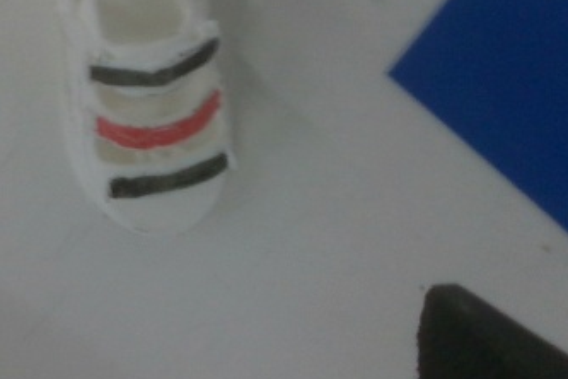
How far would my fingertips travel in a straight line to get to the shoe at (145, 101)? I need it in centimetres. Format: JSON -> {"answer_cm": 13.4}
